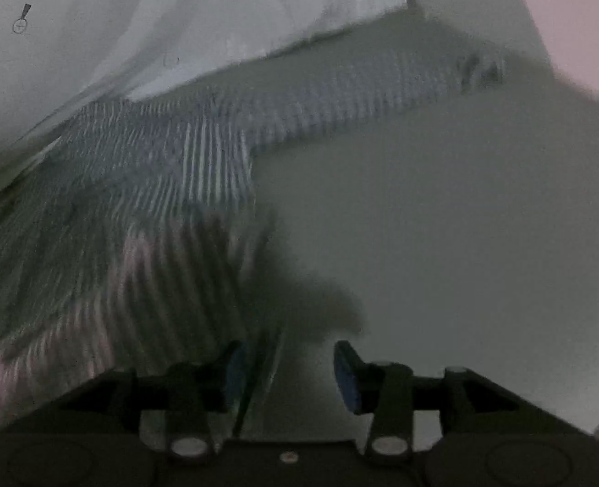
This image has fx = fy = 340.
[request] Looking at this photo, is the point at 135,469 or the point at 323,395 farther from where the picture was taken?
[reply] The point at 323,395 lies farther out.
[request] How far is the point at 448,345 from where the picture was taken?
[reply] I'd estimate 16.6 cm.
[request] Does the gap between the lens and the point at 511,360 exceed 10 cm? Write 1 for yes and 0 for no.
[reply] 1
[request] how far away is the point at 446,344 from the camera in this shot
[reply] I'd estimate 16.7 cm.
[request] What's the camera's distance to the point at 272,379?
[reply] Approximately 17.6 cm.
